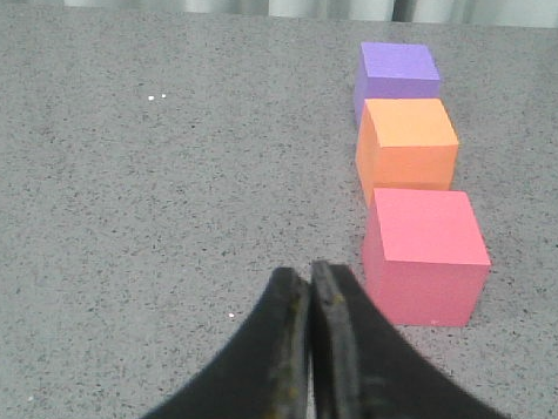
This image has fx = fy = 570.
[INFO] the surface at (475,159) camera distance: 18.9 inches
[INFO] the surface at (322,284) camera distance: 4.4 inches
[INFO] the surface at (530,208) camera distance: 17.2 inches
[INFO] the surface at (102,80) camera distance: 21.4 inches
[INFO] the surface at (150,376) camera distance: 13.0 inches
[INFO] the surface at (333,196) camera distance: 17.3 inches
